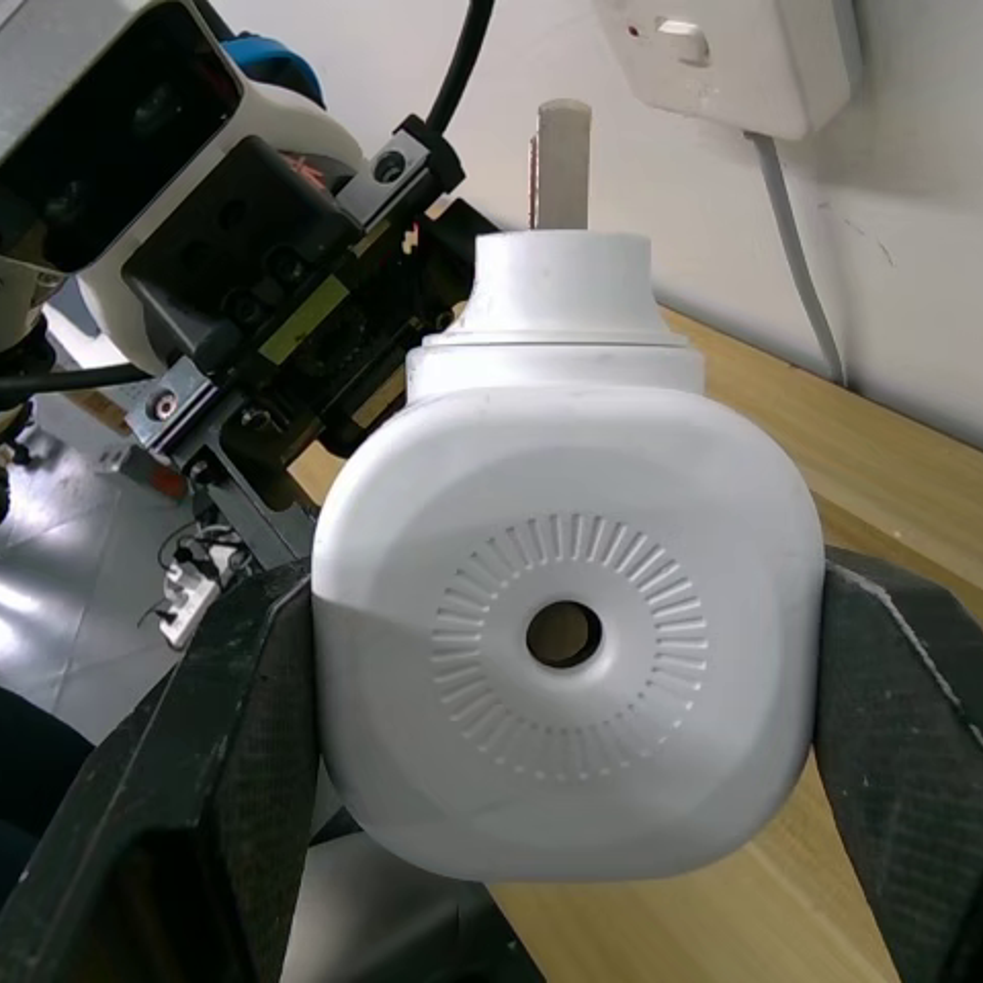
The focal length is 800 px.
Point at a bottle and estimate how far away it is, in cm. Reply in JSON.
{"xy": [568, 562], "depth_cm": 8.6}
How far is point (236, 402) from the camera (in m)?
0.146
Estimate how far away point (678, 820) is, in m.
0.088
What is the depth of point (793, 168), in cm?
30.2
